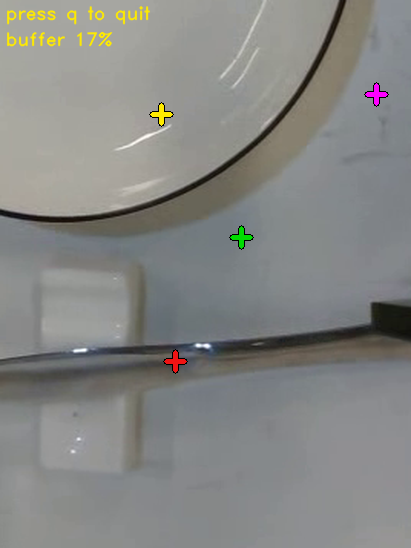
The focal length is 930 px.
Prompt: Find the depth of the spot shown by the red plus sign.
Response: 0.328 metres

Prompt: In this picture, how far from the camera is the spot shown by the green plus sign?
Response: 0.316 metres

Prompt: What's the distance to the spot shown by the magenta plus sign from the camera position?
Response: 0.300 metres

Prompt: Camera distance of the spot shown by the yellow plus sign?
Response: 0.303 metres

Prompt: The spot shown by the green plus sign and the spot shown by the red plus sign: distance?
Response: 0.051 metres

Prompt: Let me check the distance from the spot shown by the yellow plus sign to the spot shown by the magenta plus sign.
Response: 0.070 metres

